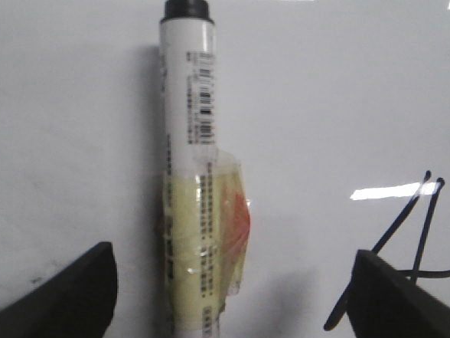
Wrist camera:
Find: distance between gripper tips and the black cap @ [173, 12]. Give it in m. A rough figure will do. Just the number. 0.08
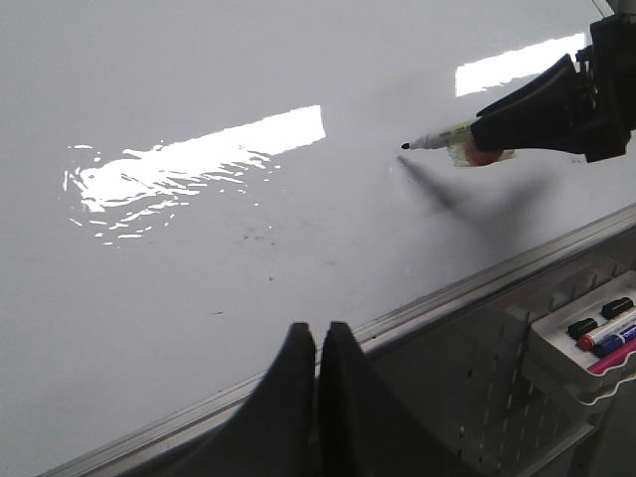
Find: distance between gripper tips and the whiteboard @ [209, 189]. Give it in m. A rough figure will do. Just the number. 0.24
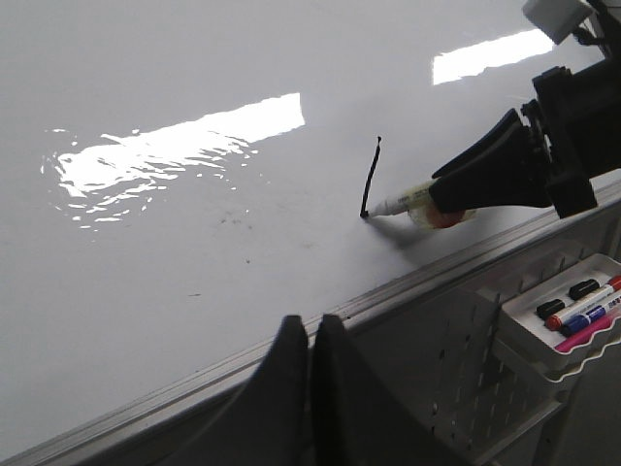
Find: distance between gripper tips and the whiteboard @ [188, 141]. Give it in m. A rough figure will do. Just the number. 0.25
